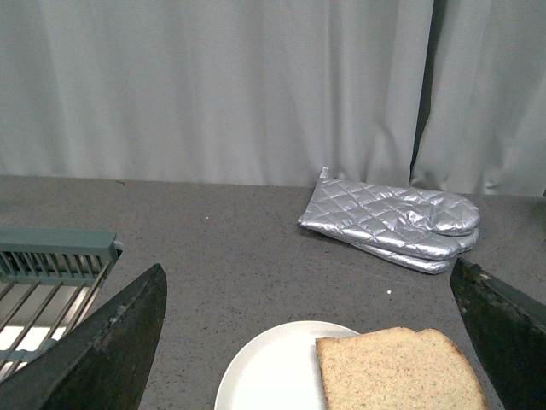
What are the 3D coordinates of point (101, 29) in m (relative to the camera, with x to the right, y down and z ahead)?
(-0.276, -0.290, 0.542)

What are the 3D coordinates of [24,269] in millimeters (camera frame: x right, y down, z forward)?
(-369, 88, 501)

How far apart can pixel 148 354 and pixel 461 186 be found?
74.5 cm

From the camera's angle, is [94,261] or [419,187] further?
[419,187]

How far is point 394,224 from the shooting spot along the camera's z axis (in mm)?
537

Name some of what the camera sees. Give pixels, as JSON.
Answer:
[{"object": "grey-green wire rack", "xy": [52, 274]}]

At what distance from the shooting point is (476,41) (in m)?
0.52

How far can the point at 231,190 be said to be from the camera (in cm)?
65.5

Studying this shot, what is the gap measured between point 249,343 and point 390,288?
20.8 cm

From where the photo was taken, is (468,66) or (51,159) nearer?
(468,66)

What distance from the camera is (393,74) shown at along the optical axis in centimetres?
55.9

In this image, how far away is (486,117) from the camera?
614 mm

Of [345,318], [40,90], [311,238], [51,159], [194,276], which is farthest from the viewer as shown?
[51,159]

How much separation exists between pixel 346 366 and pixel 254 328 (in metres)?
0.11

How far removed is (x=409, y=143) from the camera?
24.59 inches

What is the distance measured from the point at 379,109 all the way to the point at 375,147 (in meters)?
0.07

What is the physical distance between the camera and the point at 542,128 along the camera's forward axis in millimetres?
612

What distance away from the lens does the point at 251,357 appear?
0.36 m
